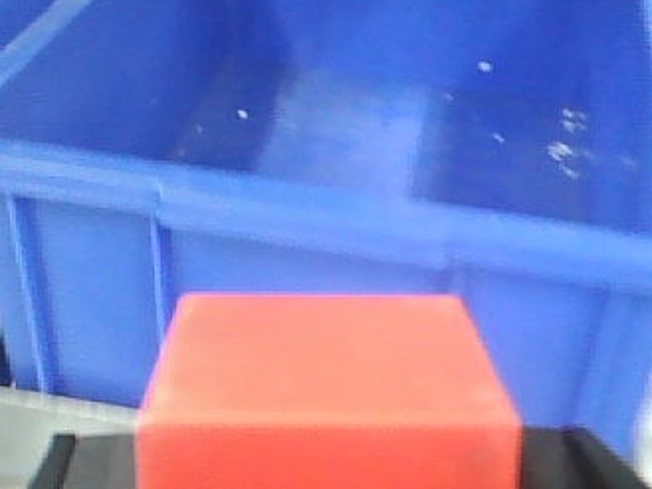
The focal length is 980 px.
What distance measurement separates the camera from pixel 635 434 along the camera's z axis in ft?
1.561

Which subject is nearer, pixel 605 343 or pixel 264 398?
pixel 264 398

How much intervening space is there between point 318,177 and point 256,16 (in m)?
0.189

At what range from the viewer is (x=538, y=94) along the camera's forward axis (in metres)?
0.828

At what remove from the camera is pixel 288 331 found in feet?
0.335

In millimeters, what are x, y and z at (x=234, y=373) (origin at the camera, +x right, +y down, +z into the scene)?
(-8, 12, 90)

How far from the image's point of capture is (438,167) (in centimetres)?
75.9

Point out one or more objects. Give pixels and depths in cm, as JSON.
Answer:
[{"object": "large blue bin", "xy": [357, 125], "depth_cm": 81.0}]

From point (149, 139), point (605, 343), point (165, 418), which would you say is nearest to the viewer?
point (165, 418)

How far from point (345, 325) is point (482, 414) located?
0.075 feet

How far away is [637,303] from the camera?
41.3cm

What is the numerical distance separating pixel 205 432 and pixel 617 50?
24.82 inches

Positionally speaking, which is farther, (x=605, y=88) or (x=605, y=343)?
(x=605, y=88)

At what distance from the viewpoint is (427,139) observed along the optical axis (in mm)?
798

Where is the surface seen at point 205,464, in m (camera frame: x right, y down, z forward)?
(-0.010, 0.018, 0.080)

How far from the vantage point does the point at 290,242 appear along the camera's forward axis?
0.408 meters

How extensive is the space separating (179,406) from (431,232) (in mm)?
325

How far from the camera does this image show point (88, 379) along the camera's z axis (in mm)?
499
